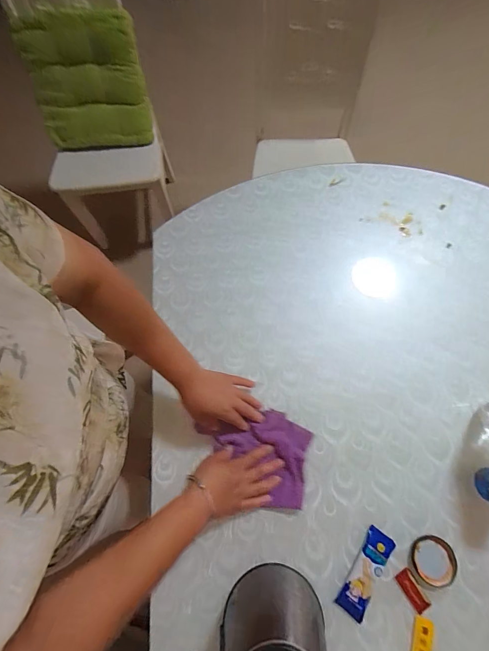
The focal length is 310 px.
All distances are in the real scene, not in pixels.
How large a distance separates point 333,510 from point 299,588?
11.8 cm

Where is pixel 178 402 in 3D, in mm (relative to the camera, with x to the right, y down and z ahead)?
(-126, 146, 598)

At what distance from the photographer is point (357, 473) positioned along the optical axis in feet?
1.751

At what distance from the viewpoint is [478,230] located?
0.678m

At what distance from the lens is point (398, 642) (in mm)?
452

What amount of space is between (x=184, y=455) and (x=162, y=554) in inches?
7.00

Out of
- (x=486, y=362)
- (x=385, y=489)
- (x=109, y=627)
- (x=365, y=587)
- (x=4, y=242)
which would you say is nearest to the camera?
(x=4, y=242)

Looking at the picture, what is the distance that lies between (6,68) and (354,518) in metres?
1.595

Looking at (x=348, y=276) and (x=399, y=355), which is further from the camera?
(x=348, y=276)

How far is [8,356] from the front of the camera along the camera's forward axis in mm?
229

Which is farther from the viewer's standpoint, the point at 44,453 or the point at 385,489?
the point at 385,489

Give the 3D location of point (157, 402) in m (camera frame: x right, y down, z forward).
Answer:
(-0.166, 0.145, 0.598)

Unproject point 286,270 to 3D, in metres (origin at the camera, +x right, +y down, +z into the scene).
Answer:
(0.096, -0.123, 0.679)

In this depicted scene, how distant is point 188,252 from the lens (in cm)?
70.1

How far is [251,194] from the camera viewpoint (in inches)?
29.47

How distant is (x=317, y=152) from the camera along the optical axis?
132.2cm

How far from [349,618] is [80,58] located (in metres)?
1.637

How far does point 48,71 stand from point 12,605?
4.782 feet

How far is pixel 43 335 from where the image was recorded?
9.62 inches

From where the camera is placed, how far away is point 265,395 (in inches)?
23.24

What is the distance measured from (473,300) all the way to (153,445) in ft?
2.306

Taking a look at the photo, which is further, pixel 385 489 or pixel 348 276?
pixel 348 276

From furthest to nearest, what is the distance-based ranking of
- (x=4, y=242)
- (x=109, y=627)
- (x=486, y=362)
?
(x=486, y=362), (x=109, y=627), (x=4, y=242)
